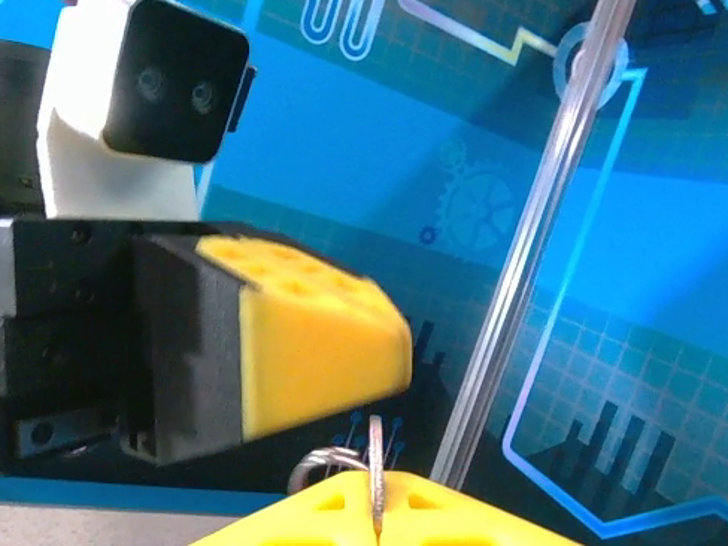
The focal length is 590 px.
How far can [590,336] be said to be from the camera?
80.3 centimetres

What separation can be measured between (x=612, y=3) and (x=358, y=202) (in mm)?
489

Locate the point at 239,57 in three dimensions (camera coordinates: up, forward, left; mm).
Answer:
(64, 175, 37)

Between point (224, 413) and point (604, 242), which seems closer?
point (224, 413)

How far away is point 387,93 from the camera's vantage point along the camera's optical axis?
2.582 ft

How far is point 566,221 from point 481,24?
31.4cm

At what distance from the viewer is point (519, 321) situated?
0.924 m

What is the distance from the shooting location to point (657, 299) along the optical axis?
0.727 meters

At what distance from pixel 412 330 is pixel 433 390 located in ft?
0.381

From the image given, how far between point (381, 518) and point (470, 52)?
0.834m

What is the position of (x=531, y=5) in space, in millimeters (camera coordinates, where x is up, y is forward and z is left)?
(384, 839, -241)

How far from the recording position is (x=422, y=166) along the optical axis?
2.740ft

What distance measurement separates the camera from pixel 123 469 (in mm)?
764

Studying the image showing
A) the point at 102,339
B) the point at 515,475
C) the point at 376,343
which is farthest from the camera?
the point at 515,475

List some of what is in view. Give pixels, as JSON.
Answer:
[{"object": "keys", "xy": [375, 463]}]

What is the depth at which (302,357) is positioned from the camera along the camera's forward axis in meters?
0.131

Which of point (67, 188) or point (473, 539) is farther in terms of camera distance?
point (67, 188)

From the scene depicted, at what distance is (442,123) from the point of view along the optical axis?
83.0 centimetres
